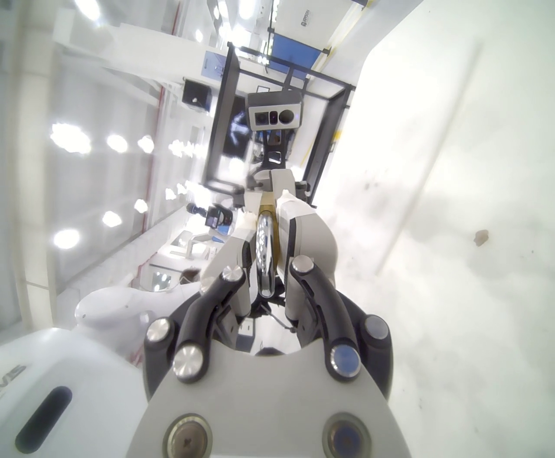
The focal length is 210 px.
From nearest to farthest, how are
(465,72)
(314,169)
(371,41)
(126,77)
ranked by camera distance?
1. (465,72)
2. (314,169)
3. (371,41)
4. (126,77)

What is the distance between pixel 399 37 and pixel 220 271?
0.52 metres

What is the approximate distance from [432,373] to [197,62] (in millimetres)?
4499

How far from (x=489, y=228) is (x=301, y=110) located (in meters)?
0.21

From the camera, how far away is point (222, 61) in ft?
11.50

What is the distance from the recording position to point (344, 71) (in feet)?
9.39

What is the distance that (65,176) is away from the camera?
3.10 metres

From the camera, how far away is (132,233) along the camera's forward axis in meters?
4.99

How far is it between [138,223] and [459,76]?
6021 mm

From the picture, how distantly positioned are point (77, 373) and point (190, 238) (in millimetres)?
5858

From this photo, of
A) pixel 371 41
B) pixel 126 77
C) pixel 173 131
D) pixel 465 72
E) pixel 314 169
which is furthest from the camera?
pixel 173 131

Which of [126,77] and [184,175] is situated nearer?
[126,77]

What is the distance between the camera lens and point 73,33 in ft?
8.59

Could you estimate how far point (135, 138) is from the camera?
4376 millimetres

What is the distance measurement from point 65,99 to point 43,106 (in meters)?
0.40

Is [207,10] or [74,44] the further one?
[207,10]

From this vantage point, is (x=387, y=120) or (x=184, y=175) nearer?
(x=387, y=120)

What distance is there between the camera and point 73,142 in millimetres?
3105

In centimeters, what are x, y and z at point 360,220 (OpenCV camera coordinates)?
(15.5, 0.2, 35.7)

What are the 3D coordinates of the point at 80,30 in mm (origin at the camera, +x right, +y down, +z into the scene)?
(-2747, -2751, 2703)

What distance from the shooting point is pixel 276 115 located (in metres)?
0.24

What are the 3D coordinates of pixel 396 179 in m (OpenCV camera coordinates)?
(0.178, -0.056, 0.288)

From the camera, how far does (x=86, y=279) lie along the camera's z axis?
3.77m
